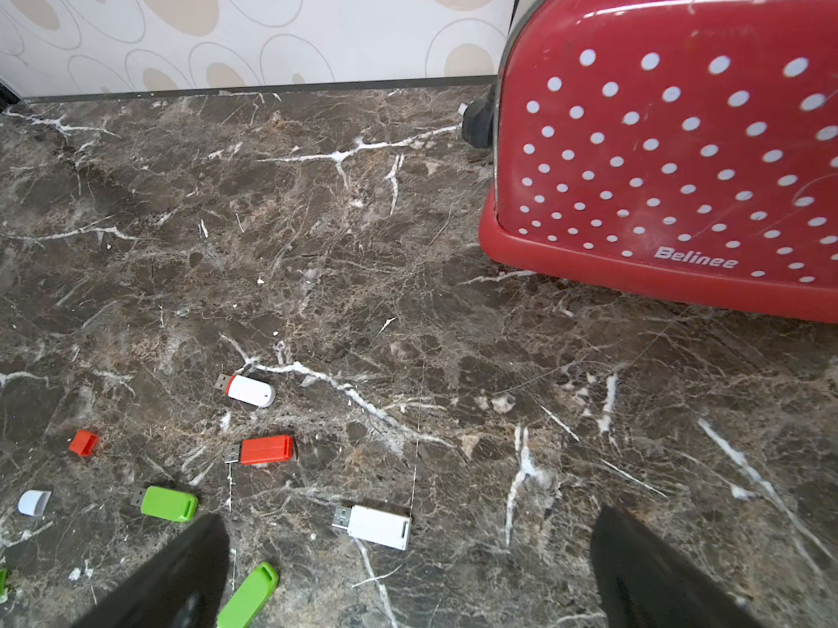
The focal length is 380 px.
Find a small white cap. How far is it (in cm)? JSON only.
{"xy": [31, 505], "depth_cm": 31.2}
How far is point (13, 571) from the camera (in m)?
0.30
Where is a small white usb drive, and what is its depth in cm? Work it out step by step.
Location: (375, 526)
Endpoints: (333, 516), (408, 534)
Size in pixels = sqrt((408 - 333)**2 + (534 - 516)**2) = 77 px
True size ~ 5.4 cm
Distance from the camera = focal length * true size / size in pixels = 380 * 5.4 / 77 = 26.6 cm
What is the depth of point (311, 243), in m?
0.37
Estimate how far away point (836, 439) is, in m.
0.23
